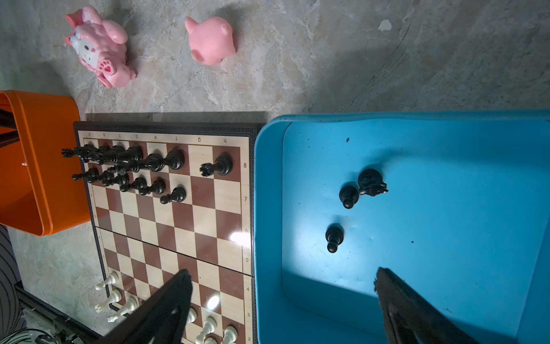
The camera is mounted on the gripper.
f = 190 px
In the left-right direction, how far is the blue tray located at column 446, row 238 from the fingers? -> right 12.5 cm
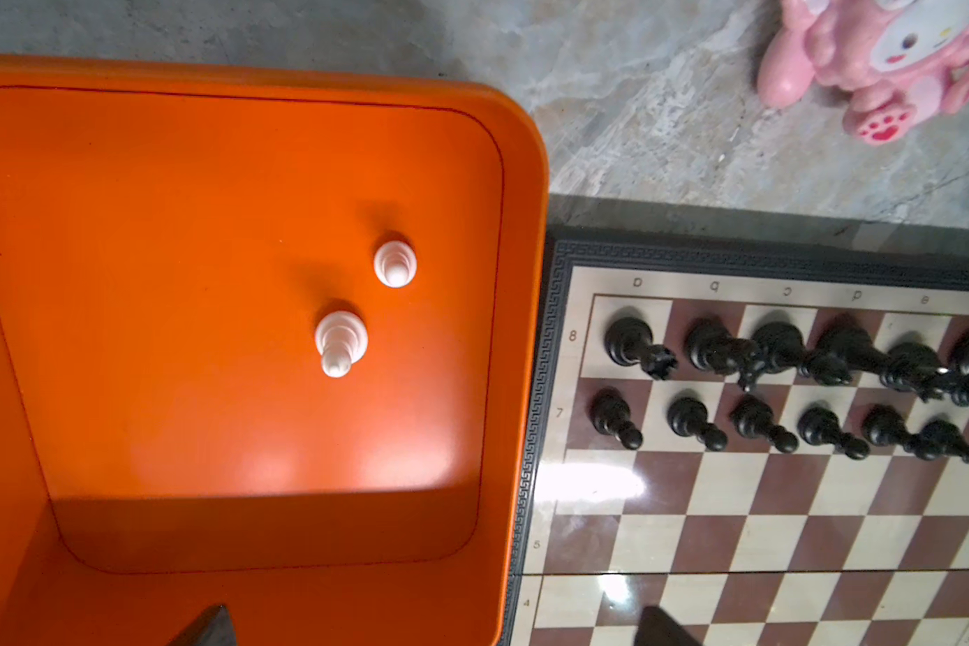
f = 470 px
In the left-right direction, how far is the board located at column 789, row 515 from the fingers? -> right 16.9 cm
